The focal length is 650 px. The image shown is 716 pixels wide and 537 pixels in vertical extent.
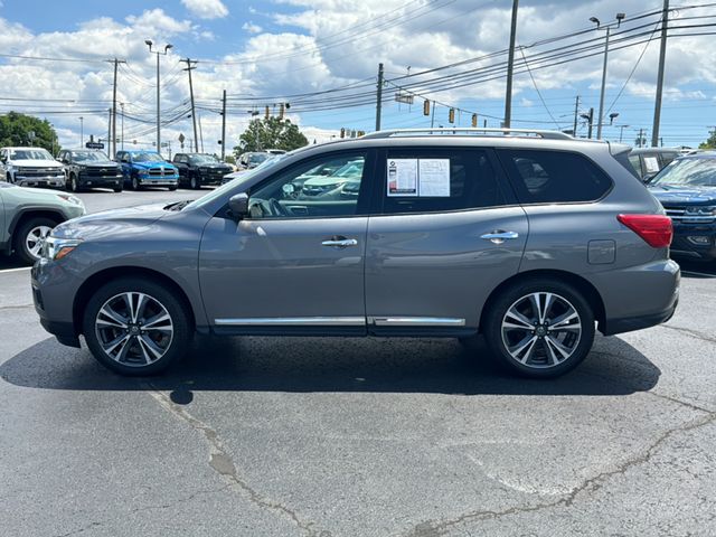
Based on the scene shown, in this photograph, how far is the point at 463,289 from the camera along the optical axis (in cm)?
485

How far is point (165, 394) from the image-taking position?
4.71m

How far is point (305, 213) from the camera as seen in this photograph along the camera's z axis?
16.3 ft

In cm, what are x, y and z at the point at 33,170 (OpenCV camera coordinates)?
(-1218, -367, 2444)

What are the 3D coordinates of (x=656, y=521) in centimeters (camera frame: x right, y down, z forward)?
(142, 120, 310)

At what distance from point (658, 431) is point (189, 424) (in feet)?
9.78

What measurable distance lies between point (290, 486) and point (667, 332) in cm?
461

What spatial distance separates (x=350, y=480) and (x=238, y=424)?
3.35ft

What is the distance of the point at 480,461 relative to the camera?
12.1 feet

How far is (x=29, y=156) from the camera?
83.9 feet

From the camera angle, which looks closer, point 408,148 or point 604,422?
point 604,422

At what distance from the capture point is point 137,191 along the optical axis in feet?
96.6

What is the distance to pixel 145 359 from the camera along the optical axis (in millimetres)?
5000

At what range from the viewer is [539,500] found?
10.8 feet

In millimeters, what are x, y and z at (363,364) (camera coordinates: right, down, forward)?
(42, 794, 5414)

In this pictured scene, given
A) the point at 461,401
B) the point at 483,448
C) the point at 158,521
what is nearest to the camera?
the point at 158,521

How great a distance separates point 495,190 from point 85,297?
324cm

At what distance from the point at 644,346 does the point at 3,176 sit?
2774 cm

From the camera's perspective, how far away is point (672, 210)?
983 centimetres

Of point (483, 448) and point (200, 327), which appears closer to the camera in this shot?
point (483, 448)

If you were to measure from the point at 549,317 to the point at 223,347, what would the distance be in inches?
112

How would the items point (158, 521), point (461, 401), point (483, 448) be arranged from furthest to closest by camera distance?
point (461, 401) > point (483, 448) > point (158, 521)

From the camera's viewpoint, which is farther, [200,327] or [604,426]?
[200,327]
